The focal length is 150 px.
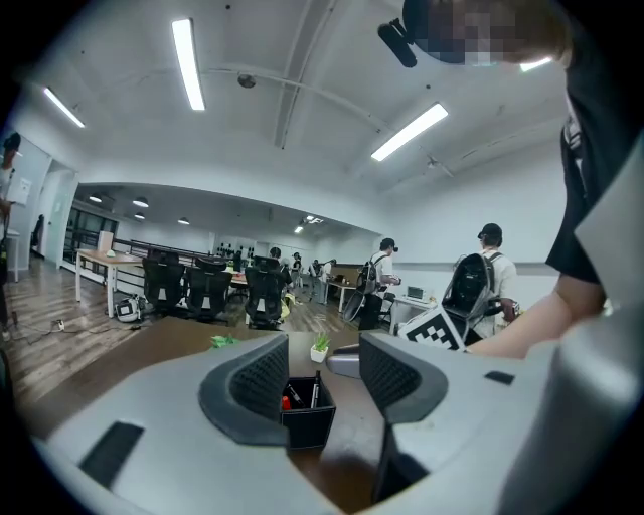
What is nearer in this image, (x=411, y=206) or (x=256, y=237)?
(x=411, y=206)

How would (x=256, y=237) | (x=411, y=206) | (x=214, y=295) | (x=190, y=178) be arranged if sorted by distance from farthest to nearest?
(x=256, y=237) → (x=411, y=206) → (x=190, y=178) → (x=214, y=295)

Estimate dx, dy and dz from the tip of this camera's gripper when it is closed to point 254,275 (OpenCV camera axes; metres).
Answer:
(-0.810, 0.150, 1.552)

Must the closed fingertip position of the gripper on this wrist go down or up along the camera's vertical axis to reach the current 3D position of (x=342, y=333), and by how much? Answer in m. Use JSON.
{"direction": "down", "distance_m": 0.379}

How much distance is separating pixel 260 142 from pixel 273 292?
9.641 ft

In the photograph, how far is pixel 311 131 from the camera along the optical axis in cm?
225.4

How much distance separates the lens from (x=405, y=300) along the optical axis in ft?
7.66

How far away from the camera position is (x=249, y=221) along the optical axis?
4237 mm

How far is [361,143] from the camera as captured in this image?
2.35 m

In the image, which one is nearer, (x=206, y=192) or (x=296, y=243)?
(x=206, y=192)

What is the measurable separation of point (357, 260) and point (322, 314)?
1941 millimetres

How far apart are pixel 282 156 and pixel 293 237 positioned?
96.64 inches

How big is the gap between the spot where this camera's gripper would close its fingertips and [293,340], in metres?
0.63

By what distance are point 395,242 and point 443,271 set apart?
1.25 meters

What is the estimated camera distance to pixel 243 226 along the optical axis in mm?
4177

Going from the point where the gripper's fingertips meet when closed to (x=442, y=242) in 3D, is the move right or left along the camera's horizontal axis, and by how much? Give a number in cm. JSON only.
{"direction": "right", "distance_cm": 209.4}

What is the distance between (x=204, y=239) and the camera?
402.0cm

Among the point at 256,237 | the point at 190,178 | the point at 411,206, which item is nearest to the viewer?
the point at 190,178

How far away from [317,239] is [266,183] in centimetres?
256.5

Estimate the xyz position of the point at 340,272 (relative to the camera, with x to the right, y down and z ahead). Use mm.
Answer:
(569, 481, 4975)

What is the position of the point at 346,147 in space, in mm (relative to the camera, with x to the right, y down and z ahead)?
(446, -2126, 2530)

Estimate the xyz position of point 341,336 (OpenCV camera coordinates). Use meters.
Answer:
(0.098, 0.427, 0.762)

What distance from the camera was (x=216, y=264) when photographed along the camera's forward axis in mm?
1405

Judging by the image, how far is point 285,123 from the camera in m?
2.05

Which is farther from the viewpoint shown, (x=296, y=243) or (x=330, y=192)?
(x=296, y=243)

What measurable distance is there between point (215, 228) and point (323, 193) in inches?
131.16

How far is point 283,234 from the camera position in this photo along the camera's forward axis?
15.071ft
